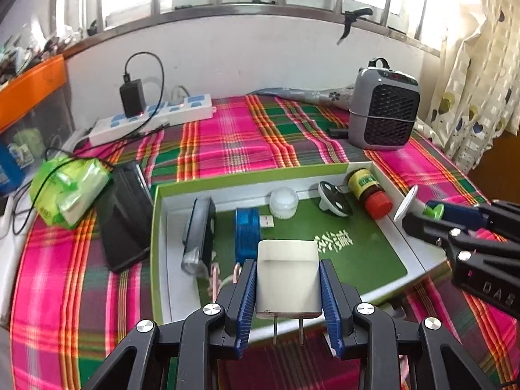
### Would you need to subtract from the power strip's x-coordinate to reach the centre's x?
No

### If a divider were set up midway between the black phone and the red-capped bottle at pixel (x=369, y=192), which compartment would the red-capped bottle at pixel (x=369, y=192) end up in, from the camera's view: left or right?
Right

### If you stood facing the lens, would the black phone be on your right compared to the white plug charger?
Yes

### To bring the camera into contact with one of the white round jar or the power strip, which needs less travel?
The white round jar

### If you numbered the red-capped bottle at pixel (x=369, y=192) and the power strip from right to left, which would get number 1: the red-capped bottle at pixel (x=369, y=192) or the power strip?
The red-capped bottle

